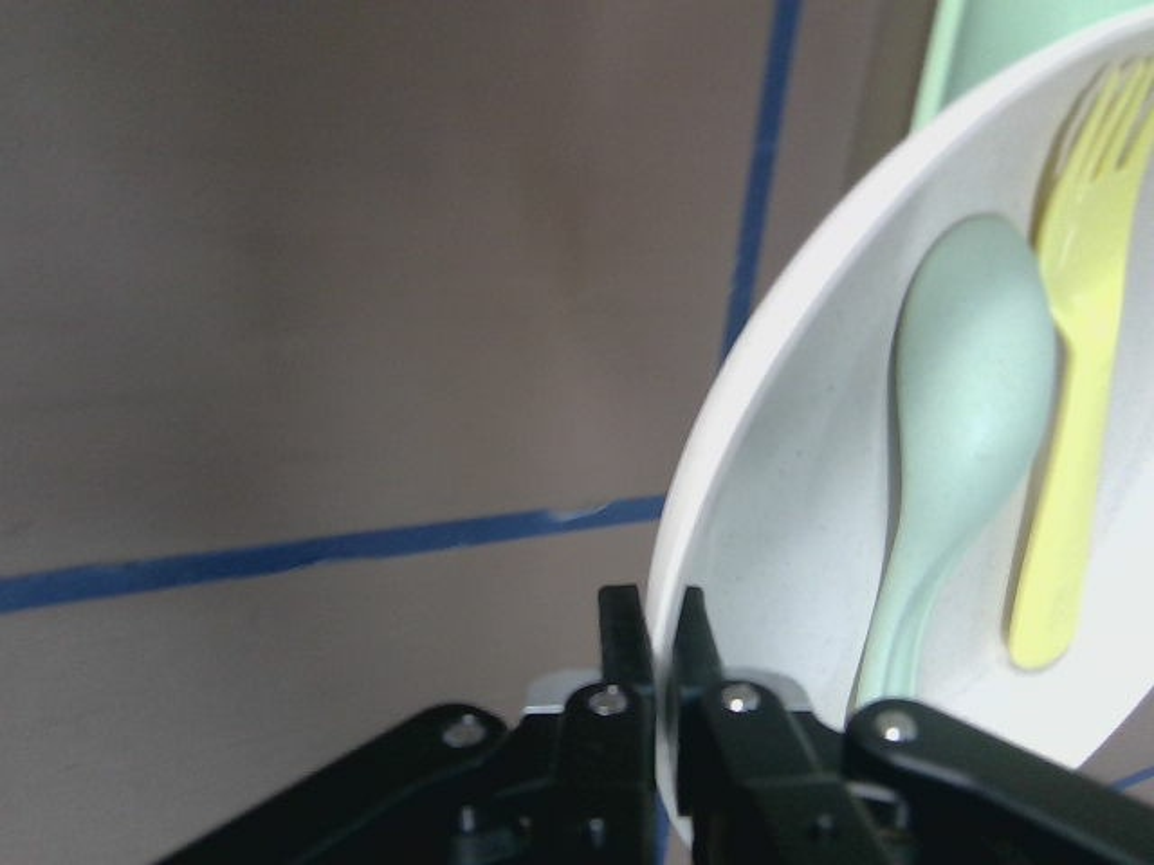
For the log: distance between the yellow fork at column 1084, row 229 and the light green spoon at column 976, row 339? around 3 cm
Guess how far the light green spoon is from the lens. around 17 cm
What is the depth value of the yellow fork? around 18 cm
